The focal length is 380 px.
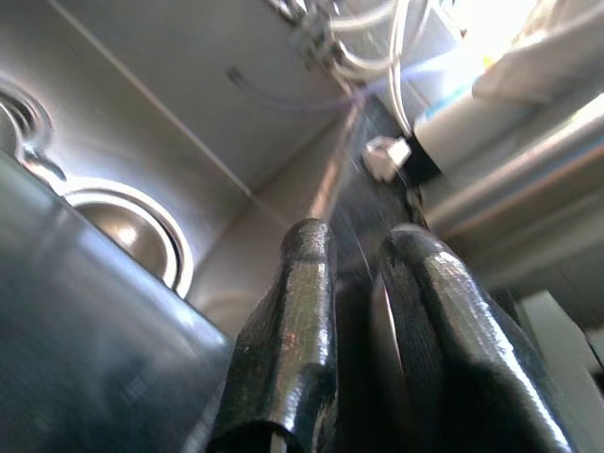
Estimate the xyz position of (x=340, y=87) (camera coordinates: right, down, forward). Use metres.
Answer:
(0.041, -0.173, 0.466)

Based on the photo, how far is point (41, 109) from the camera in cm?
42.5

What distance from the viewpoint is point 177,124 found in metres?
0.564

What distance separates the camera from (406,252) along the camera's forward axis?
0.260 feet

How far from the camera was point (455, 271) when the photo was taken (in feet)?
0.228

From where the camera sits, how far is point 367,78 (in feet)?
1.322

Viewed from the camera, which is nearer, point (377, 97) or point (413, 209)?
point (413, 209)

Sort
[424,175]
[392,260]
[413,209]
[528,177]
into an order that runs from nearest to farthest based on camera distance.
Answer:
[392,260], [528,177], [413,209], [424,175]

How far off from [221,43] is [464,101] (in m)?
0.311

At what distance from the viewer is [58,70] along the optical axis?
467 mm

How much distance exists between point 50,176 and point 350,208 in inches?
12.39

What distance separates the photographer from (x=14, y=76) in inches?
16.62

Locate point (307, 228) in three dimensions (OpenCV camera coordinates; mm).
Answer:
(0, 0, 89)

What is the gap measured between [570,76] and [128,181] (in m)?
0.481

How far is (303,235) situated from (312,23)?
32.3cm

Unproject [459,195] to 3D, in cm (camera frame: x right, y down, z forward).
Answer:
(13.8, -2.8, 34.4)

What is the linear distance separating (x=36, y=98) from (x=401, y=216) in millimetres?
429

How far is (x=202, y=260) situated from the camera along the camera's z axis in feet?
1.488

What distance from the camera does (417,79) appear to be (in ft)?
1.622

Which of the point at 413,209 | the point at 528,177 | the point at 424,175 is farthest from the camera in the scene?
the point at 424,175

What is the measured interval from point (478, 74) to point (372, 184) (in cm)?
17.7

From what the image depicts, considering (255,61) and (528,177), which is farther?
(255,61)

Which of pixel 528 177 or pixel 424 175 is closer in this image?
pixel 528 177
